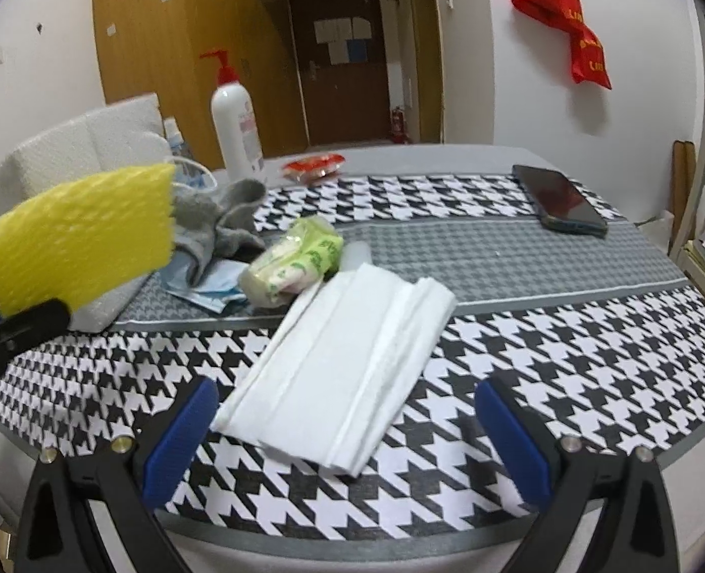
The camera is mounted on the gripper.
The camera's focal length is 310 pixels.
- depth to the green tissue pack at (296,260): 18.2 centimeters
- sensor-to-houndstooth table at (571,359) distance: 13.8 centimeters
- depth at the black phone at (559,205): 25.5 centimeters
- depth reading for the red packet at (314,166): 36.1 centimeters
